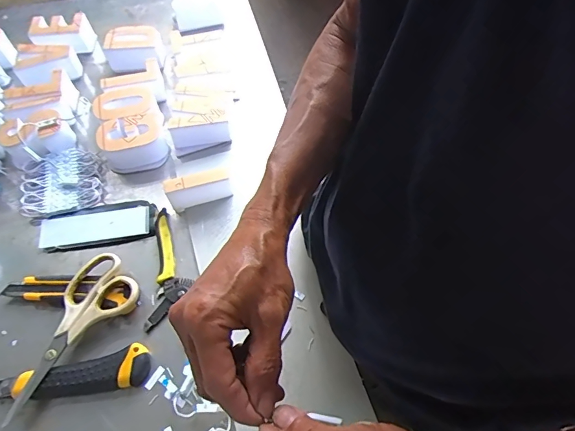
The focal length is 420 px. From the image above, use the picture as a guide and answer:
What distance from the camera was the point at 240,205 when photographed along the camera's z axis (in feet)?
1.854

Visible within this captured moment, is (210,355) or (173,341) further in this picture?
(173,341)

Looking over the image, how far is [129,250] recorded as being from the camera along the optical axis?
1.757ft

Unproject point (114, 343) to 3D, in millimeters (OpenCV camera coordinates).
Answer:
(-193, 143, 473)

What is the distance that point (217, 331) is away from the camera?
0.258 m

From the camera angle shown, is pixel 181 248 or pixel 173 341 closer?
pixel 173 341

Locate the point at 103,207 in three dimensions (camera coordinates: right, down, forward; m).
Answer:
(-0.242, -0.011, 0.557)

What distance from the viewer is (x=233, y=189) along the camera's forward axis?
1.853ft

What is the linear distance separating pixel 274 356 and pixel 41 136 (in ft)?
1.588

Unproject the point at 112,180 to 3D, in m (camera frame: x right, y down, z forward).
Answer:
(-0.243, -0.048, 0.589)

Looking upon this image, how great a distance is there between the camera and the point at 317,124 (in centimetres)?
35.6

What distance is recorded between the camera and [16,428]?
1.444 feet

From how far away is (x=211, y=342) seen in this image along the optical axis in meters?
0.255

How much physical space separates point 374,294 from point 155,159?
1.297ft

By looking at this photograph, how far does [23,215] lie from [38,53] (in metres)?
0.273

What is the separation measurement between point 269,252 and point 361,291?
0.090 m

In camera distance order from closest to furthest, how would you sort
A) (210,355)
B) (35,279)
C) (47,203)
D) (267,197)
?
(210,355), (267,197), (35,279), (47,203)

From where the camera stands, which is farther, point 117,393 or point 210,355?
point 117,393

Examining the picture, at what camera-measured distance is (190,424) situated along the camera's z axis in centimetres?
43.0

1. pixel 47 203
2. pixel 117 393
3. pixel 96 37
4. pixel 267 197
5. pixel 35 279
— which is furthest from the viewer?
pixel 96 37

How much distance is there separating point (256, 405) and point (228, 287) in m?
0.078

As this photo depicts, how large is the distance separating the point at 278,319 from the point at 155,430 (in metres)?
0.252

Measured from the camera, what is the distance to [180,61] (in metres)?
0.647
